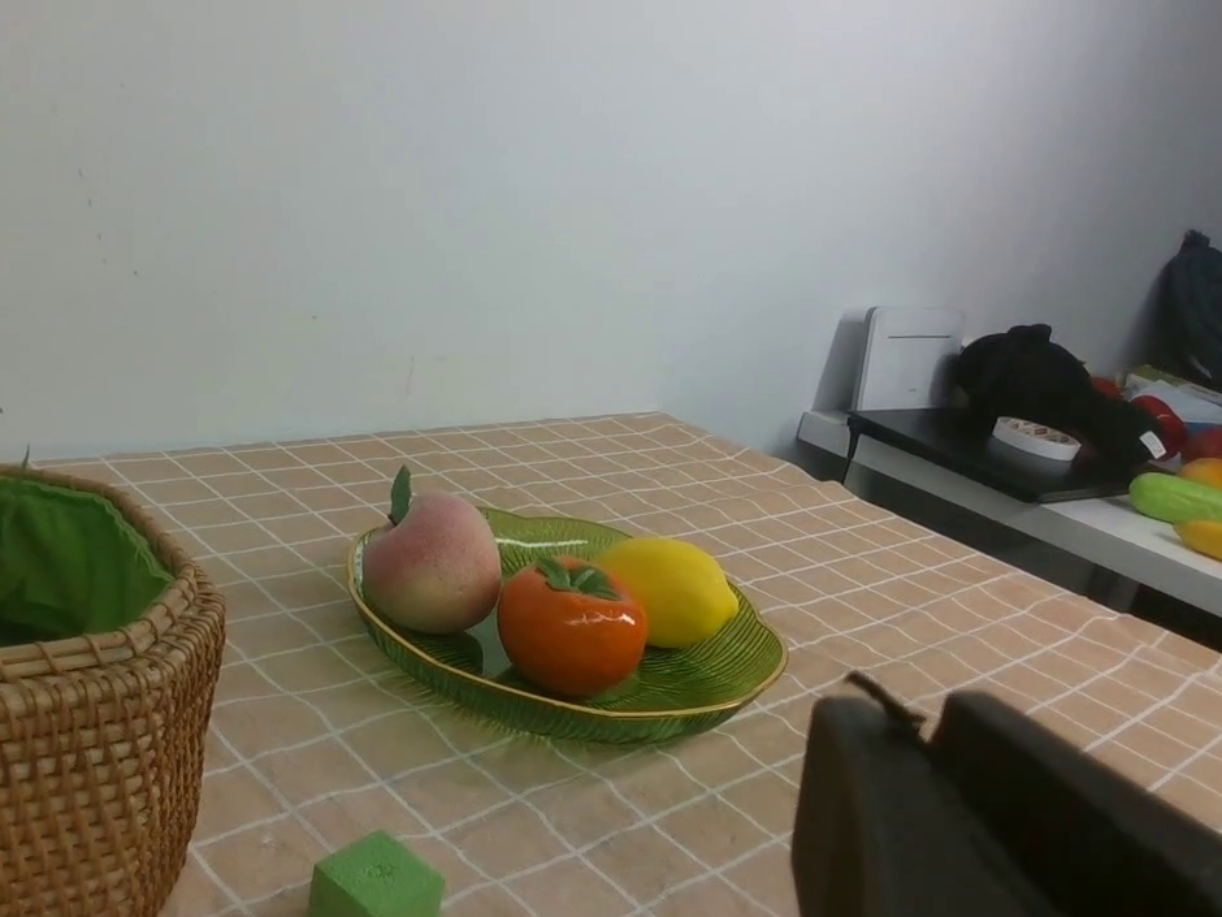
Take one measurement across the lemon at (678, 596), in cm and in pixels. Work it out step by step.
Physical span: about 7.0 cm
Edges: (638, 537), (706, 637)
Span in the image = sqrt((706 - 638)^2 + (637 - 537)^2) = 121 px
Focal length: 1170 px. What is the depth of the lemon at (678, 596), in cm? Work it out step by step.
Depth = focal length * physical span / span in the image = 1170 * 7.0 / 121 = 67.7 cm
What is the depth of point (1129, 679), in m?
0.798
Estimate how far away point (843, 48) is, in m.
1.190
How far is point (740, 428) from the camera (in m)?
1.349
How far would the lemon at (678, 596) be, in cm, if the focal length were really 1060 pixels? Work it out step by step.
Depth = focal length * physical span / span in the image = 1060 * 7.0 / 121 = 61.3 cm
